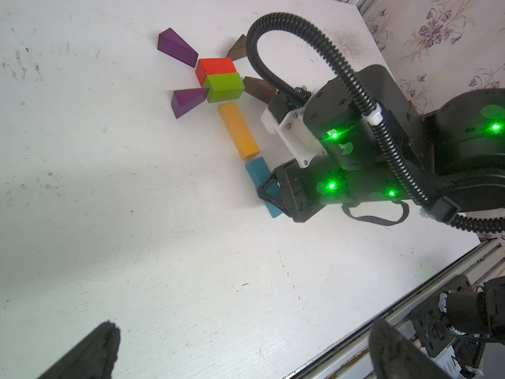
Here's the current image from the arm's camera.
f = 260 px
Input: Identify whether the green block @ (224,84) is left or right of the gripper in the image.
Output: Left
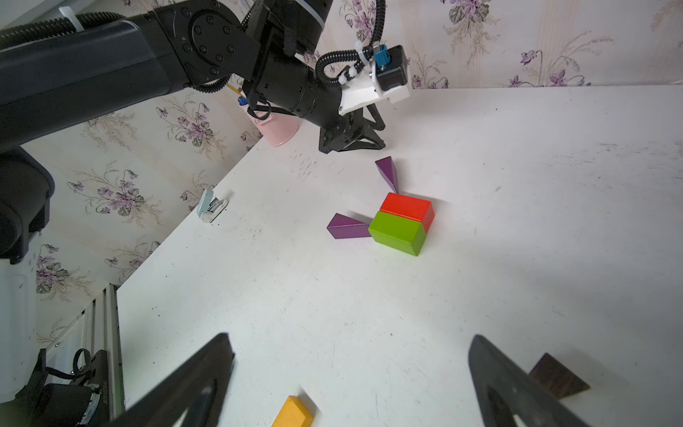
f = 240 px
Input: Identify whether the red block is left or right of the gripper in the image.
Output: Right
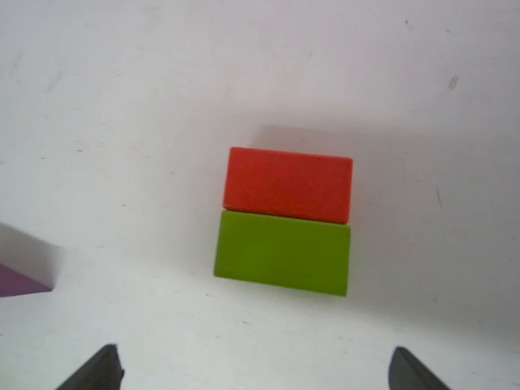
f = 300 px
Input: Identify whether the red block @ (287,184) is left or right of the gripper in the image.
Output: Right
